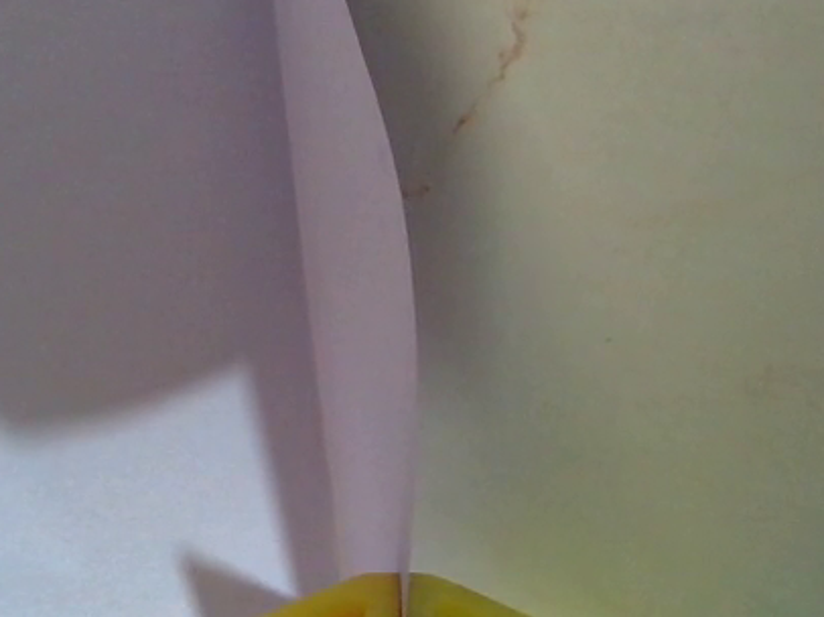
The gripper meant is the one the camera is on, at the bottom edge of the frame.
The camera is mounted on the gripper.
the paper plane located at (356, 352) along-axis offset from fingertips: 2.5 cm.
